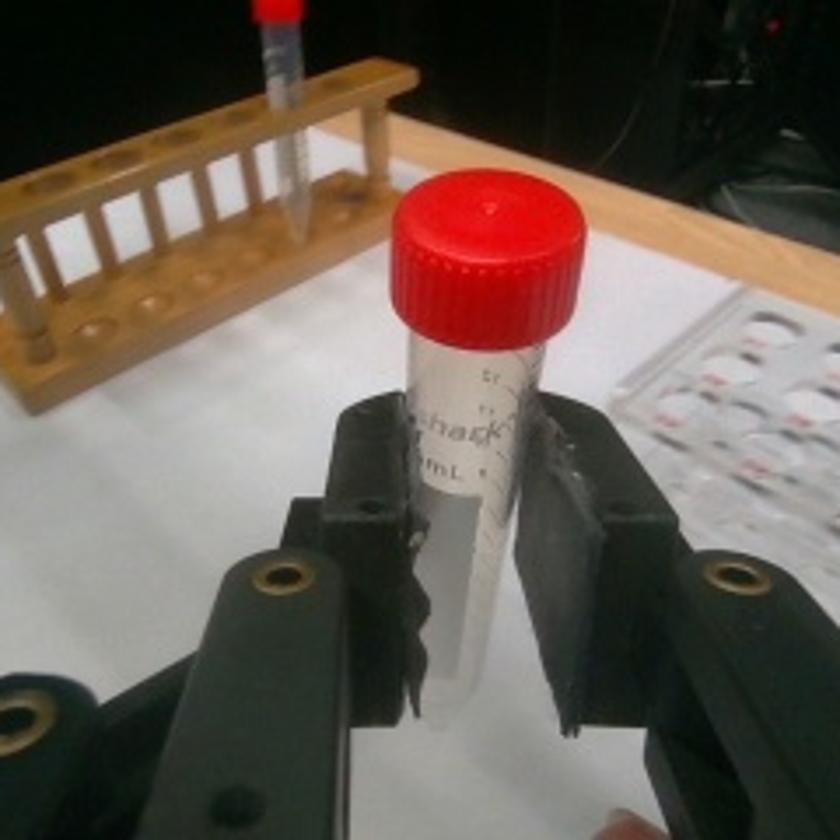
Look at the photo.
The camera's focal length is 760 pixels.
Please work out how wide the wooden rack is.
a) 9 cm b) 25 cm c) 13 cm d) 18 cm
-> a
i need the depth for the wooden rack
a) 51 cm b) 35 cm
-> b
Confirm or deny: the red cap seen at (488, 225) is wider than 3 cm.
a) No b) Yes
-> a
